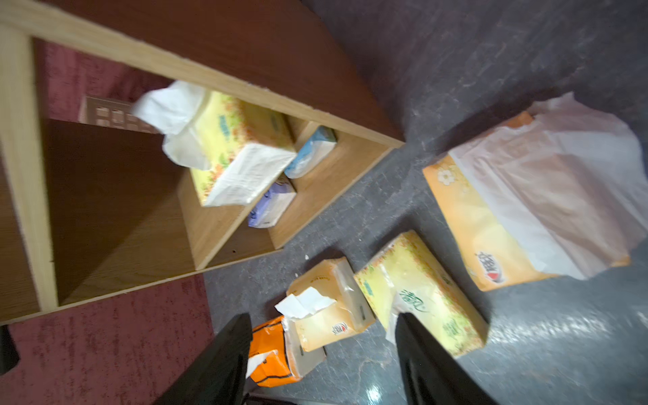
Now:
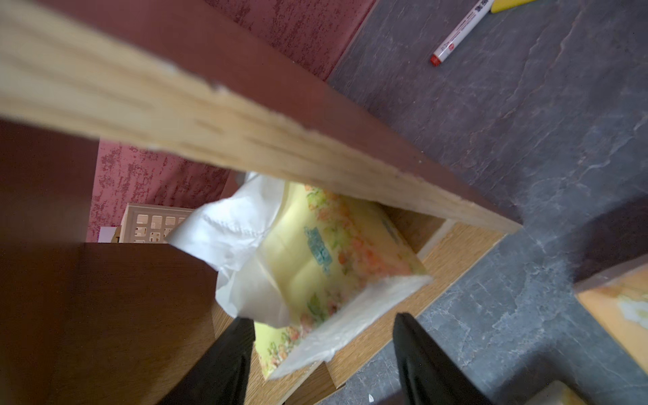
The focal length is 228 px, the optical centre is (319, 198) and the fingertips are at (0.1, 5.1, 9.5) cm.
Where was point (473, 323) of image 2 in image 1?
[374, 201]
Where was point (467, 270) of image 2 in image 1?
[374, 164]
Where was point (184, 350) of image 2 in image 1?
[157, 211]
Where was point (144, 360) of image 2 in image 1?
[126, 214]
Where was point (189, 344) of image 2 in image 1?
[160, 208]
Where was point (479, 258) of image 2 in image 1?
[381, 155]
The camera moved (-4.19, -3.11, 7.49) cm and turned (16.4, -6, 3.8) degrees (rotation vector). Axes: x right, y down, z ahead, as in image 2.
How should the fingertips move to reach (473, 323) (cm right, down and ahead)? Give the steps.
Match in image 1: (374, 201)
Lens distortion: small
Corrected for the turn = (374, 201) rotated by (-16.4, 6, -3.8) degrees = (406, 265)
Parallax in x = 406 - 473 = -67 px
Pixels from centre = 406 - 319 = 87 px
Depth = (focal length · move right - pixels from centre · move ahead) / parallax = (228 · (-4.19) - 87 · 7.49) / (-67) = (-955.32 - 651.63) / (-67) = -1606.95 / (-67) = 24.0 cm
Right of the camera ≈ 16.2 cm
Down from the camera ≈ 12.4 cm
From the fingertips = (right, down, depth) - fingertips = (16.2, 12.4, 24.0) - (0.1, 5.1, 9.5) = (16.1, 7.3, 14.5) cm
Is that point where the fingertips would close? no
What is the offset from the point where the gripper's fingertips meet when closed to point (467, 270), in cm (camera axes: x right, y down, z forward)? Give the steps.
Match in image 1: (374, 164)
Lens distortion: small
Corrected for the turn = (374, 164) rotated by (-16.4, 6, -3.8) degrees = (400, 225)
Parallax in x = 400 - 467 = -67 px
Pixels from centre = 400 - 319 = 81 px
Depth = (focal length · move right - pixels from centre · move ahead) / parallax = (228 · (-4.19) - 81 · 7.49) / (-67) = (-955.32 - 606.69) / (-67) = -1562.01 / (-67) = 23.3 cm
Right of the camera ≈ 15.2 cm
Down from the camera ≈ 6.9 cm
From the fingertips = (right, down, depth) - fingertips = (15.2, 6.9, 23.3) - (0.1, 5.1, 9.5) = (15.1, 1.8, 13.8) cm
Is that point where the fingertips would close? no
